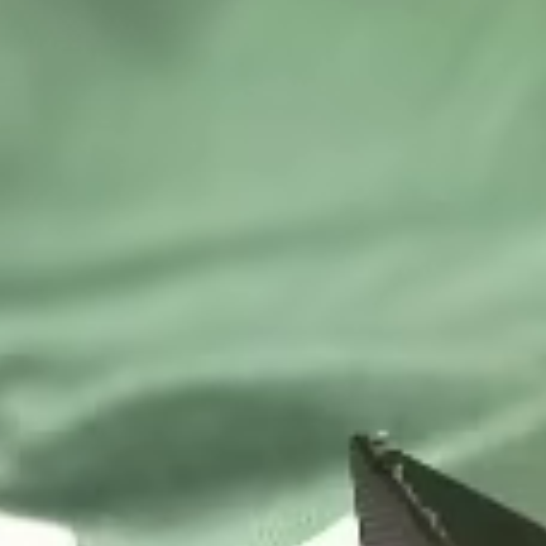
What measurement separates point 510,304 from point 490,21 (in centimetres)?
7.8

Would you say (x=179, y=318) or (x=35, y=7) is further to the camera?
(x=179, y=318)

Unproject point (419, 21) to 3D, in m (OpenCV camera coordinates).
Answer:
(0.023, -0.040, 0.190)

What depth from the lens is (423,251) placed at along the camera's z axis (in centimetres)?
23.4

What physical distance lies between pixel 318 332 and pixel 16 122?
88 millimetres

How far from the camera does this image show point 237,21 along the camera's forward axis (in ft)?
0.57

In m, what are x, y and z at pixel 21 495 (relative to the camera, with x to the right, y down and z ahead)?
(-0.052, 0.046, 0.235)

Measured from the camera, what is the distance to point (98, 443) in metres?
0.23

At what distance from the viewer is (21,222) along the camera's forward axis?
0.604 feet

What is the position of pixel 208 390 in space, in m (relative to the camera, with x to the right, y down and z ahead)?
(-0.013, 0.024, 0.234)

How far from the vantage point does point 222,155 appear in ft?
0.63

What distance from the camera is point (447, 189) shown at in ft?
0.74

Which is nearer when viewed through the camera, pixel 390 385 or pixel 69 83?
pixel 69 83

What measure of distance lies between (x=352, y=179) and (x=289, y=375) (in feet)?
0.16

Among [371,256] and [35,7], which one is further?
[371,256]

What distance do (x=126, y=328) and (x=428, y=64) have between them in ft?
0.23

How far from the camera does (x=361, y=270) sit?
0.23 meters

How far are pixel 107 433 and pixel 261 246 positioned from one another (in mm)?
52

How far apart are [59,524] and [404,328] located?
0.09 meters

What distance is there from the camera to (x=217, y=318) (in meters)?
0.22

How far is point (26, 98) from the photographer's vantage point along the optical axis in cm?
16.7
